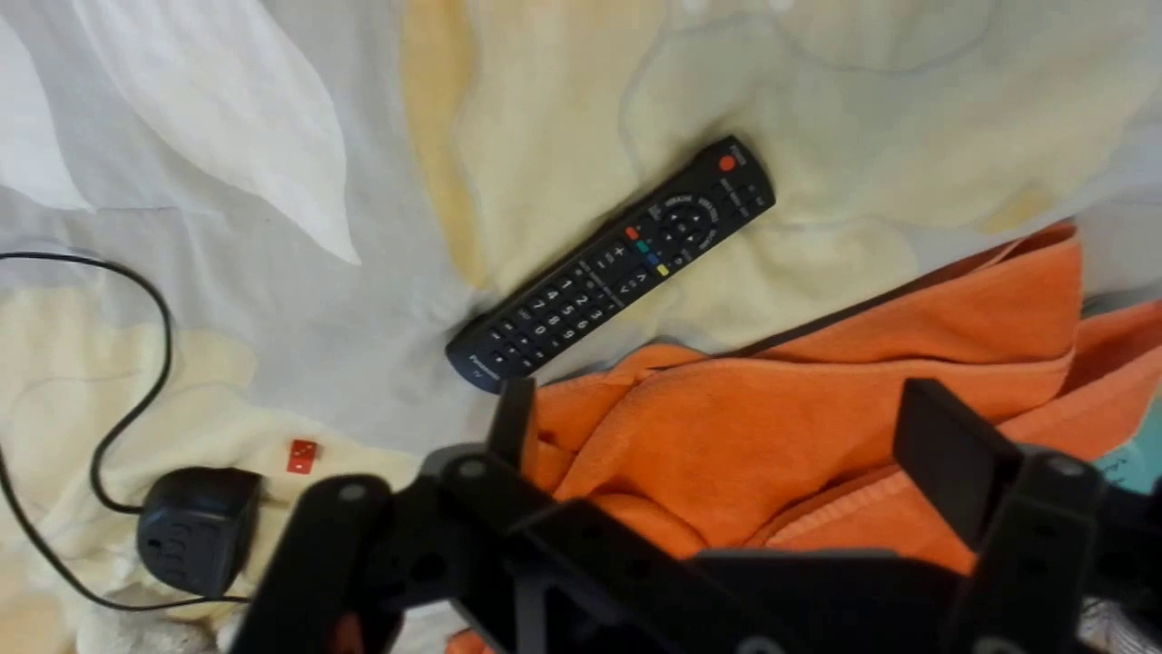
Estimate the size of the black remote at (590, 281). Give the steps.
Physical size ~ 21.4 cm
Edge pixels: (461, 374), (758, 162)
Size in the image = sqrt((758 - 461)**2 + (374 - 162)**2) = 365 px
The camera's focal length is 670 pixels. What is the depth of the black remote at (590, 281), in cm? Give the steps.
Distance = focal length * physical size / size in the image = 670 * 21.4 / 365 = 39.3 cm
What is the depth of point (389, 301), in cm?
40.2
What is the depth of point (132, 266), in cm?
38.5
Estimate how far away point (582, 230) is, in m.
0.383
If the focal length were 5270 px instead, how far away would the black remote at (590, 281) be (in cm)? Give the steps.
Distance = focal length * physical size / size in the image = 5270 * 21.4 / 365 = 309.0 cm
